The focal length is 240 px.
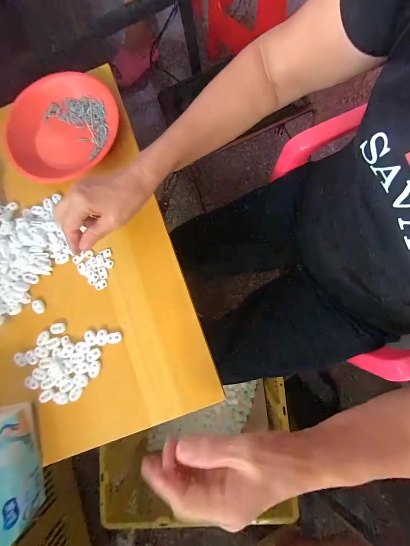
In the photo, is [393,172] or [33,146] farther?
[33,146]

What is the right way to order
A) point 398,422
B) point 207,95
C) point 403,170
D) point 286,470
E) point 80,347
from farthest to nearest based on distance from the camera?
point 80,347 > point 207,95 > point 398,422 > point 286,470 > point 403,170

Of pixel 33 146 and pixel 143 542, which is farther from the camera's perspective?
pixel 143 542

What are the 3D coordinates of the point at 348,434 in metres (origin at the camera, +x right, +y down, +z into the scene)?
(0.145, 0.161, 0.248)

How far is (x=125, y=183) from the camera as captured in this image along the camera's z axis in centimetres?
27.9

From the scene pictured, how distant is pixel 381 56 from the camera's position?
8.02 inches

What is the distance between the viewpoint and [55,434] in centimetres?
35.8

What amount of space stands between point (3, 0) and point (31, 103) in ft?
0.69

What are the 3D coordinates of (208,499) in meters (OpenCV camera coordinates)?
(0.003, 0.189, 0.216)

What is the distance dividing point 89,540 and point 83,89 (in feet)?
3.97

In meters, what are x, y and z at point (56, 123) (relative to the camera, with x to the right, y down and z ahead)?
(-0.262, -0.269, 0.407)

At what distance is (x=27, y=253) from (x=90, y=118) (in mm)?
248

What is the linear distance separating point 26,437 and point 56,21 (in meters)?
0.78

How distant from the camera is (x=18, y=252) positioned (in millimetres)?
381

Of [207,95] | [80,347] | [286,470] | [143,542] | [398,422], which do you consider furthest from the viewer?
[143,542]

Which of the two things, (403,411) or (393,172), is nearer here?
(393,172)

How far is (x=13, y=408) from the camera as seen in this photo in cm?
36.3

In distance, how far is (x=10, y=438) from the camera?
0.34m

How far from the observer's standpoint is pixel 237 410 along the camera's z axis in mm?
767

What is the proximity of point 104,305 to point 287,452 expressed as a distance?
29.4cm

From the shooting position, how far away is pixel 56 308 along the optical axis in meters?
0.38

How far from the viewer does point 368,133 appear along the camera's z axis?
0.20 metres

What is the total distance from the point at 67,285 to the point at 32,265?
0.06 meters
